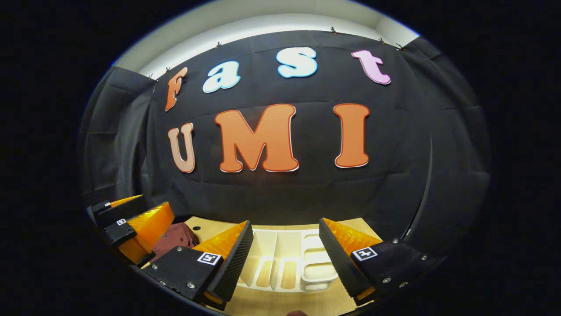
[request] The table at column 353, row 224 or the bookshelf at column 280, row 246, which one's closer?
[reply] the bookshelf
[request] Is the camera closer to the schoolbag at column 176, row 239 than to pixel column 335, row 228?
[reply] no
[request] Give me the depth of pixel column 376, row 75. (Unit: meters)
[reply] ~0.418 meters
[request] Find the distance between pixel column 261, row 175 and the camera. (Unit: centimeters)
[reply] ~57.7 centimeters
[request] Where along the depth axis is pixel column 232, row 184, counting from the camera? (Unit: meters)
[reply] ~0.615 meters
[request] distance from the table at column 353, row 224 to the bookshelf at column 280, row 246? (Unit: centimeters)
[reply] ~42.3 centimeters
